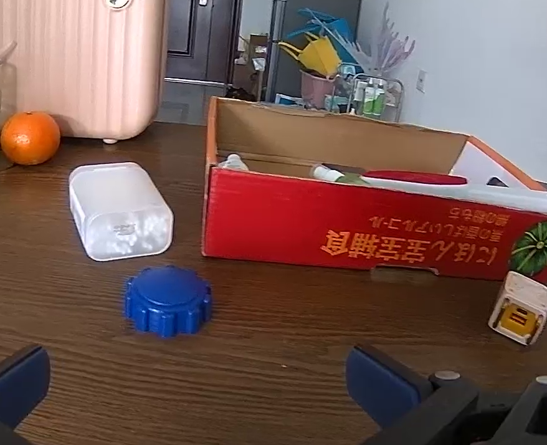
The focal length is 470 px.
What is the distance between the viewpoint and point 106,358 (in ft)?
0.758

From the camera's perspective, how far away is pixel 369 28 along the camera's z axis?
2.638 m

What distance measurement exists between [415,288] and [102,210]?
23.7 centimetres

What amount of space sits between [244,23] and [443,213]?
4.559 meters

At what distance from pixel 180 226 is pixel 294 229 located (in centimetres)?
10.0

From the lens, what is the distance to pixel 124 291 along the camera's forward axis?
0.933 ft

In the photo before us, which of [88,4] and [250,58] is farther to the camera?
[250,58]

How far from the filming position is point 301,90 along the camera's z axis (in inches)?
112.66

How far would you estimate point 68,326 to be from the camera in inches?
9.65

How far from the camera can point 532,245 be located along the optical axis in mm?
362

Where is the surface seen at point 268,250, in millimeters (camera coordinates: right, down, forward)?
(-3, 20, 338)

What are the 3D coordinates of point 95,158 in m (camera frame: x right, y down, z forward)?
(-0.193, -0.071, 0.479)

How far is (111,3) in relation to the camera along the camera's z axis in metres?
0.433

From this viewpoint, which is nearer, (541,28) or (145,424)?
(145,424)

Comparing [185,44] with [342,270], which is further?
[185,44]

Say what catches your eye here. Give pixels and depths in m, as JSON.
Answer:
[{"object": "white translucent container", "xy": [121, 212], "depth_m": 0.306}, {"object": "blue ridged cap", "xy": [168, 302], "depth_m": 0.256}, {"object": "pink ribbed case", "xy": [47, 31], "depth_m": 0.435}, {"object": "orange", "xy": [29, 137], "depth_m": 0.415}]

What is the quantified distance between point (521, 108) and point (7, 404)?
4.549ft

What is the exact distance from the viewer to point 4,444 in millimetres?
61
